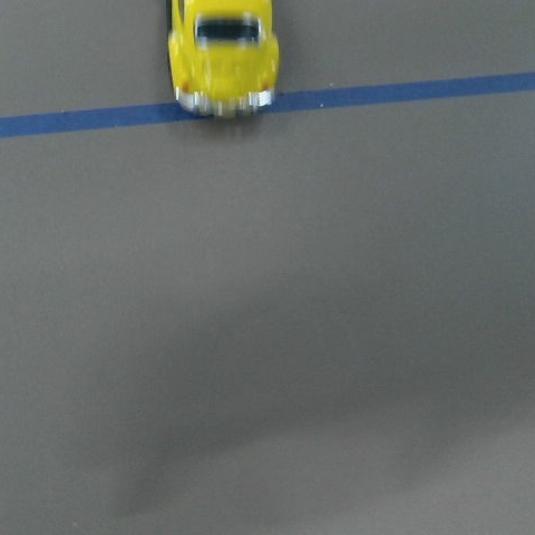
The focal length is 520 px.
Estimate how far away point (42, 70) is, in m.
0.23
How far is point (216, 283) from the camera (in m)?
0.20
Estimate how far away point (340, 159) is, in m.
0.23
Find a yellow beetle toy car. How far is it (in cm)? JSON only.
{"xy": [222, 50], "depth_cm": 20.7}
